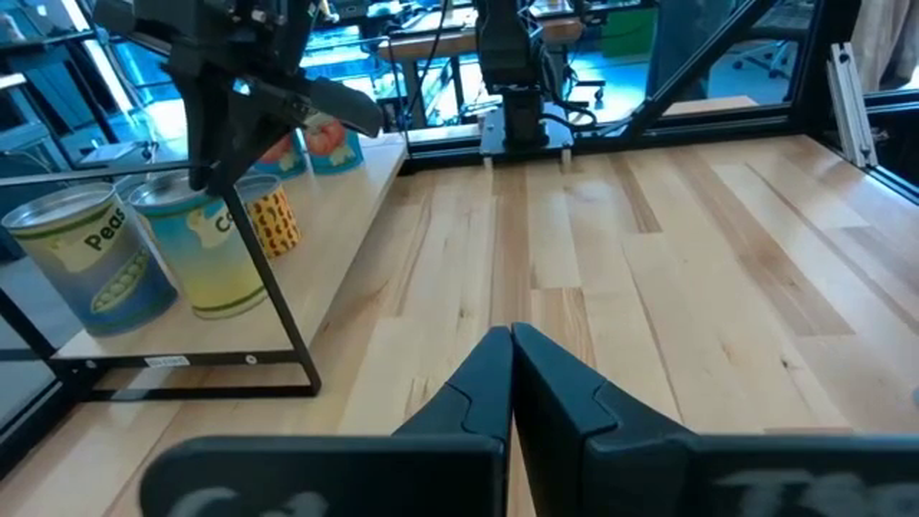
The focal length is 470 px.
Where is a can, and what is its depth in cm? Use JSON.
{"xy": [78, 236], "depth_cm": 31.8}
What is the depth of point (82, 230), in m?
0.318
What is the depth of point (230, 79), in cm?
29.7
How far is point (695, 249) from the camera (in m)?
0.430
